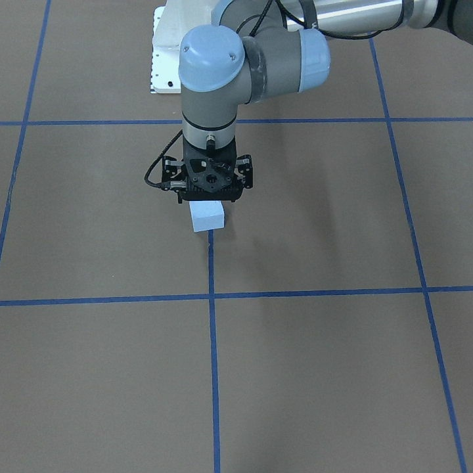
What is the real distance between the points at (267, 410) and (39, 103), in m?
0.80
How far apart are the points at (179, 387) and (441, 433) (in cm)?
44.1
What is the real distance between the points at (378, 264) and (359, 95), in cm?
41.9
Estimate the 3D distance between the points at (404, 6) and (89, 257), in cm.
68.5
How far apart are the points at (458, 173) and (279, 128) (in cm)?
39.5
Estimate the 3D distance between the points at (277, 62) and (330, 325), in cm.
46.9
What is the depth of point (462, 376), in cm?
79.4
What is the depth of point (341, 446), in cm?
74.4
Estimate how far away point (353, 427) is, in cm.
75.1
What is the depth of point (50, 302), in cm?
81.6
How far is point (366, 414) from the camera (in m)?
0.76
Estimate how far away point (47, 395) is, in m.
0.75
